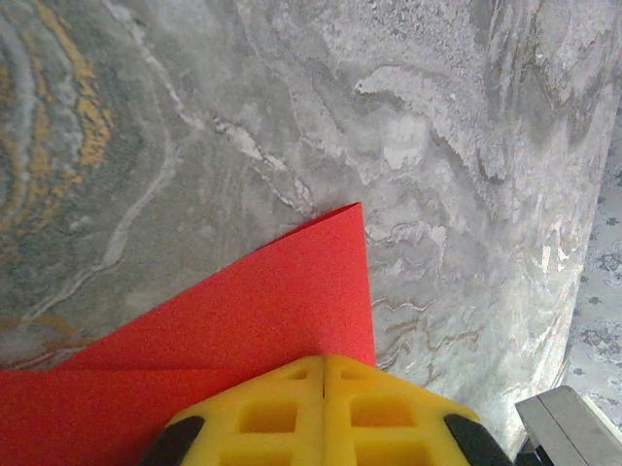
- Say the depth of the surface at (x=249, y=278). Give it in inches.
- 2.8 inches
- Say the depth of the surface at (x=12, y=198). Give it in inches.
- 1.8 inches
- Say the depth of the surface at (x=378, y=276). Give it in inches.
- 4.4 inches
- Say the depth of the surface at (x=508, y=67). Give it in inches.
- 6.1 inches
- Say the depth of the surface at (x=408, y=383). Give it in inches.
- 2.9 inches
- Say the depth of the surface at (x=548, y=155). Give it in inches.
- 9.2 inches
